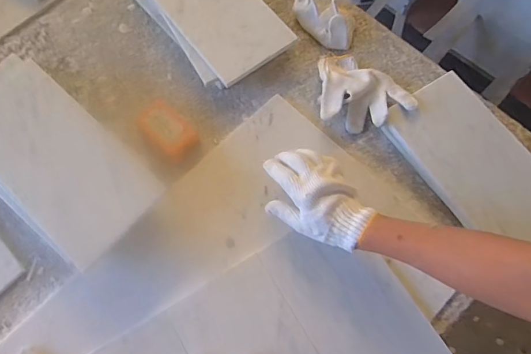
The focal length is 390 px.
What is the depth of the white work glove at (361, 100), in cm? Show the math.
Opposite edges: (318, 61), (414, 110)
Physical size ~ 18.1 cm
Apparent size = sqrt((414 - 318)**2 + (110 - 61)**2) = 108 px
Distance from the camera = focal length * physical size / apparent size = 390 * 18.1 / 108 = 65.4 cm
